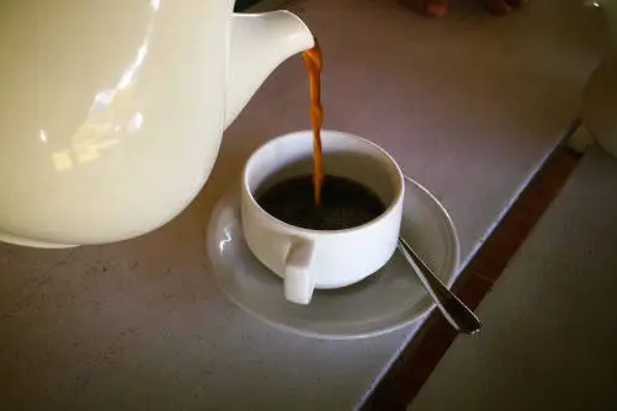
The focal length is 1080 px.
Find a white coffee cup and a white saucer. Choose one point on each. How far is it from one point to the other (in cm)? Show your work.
White coffee cup: at (322, 245), depth ≈ 58.6 cm
White saucer: at (338, 304), depth ≈ 61.3 cm
Difference in the image plane ≈ 3.8 cm
Depth difference = 61.3 - 58.6 = 2.7 cm
Distance = √(difference in the image plane² + depth difference²) = √(3.8² + 2.7²) = 4.7 cm
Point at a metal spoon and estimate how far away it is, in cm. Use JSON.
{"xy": [441, 294], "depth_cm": 60.6}
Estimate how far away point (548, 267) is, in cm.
64.8
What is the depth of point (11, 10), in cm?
48.6
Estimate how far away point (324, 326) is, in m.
0.597
